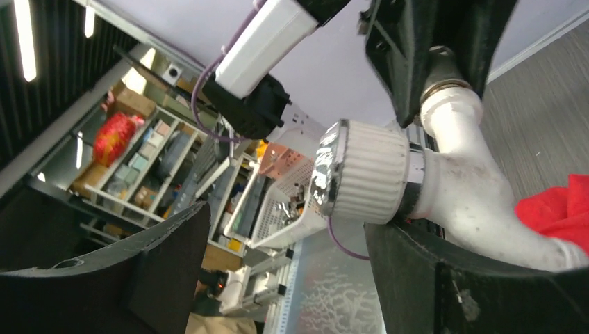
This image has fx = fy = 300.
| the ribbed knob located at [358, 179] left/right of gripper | right |
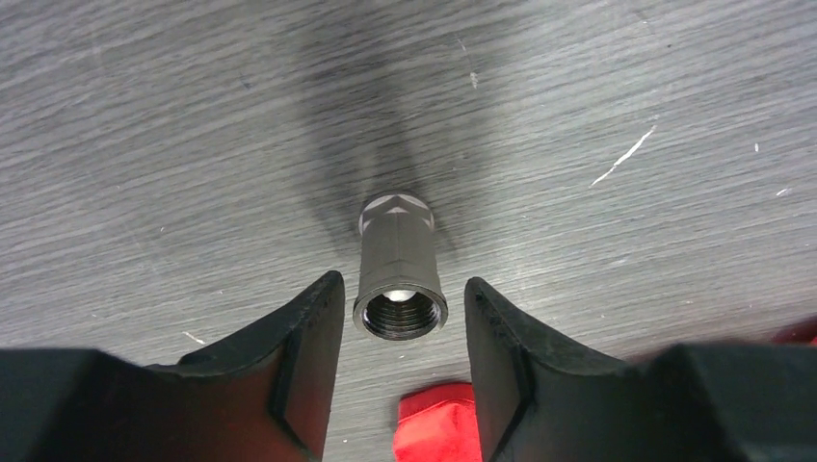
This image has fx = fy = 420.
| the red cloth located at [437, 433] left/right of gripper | right |
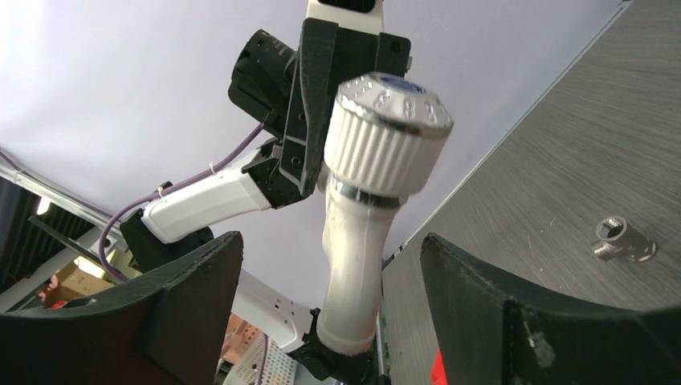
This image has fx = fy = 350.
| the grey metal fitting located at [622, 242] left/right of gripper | right |
